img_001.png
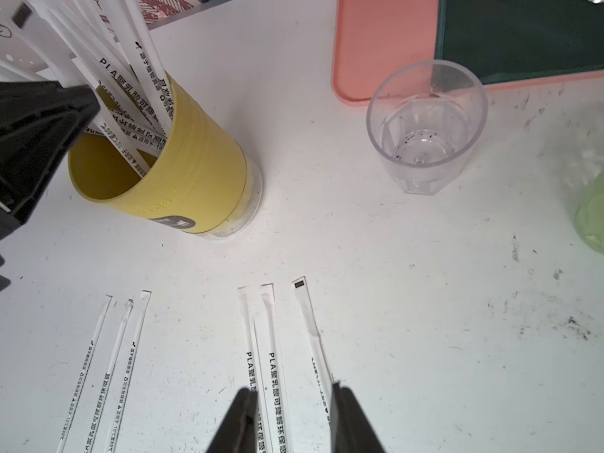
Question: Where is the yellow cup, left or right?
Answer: Left.

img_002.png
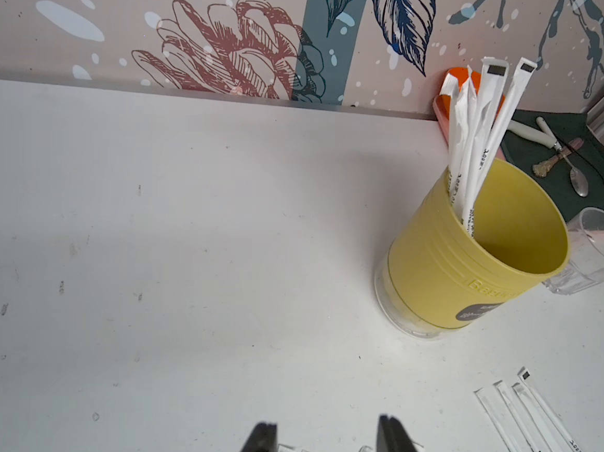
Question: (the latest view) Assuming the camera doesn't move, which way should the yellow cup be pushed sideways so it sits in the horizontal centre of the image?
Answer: Left.

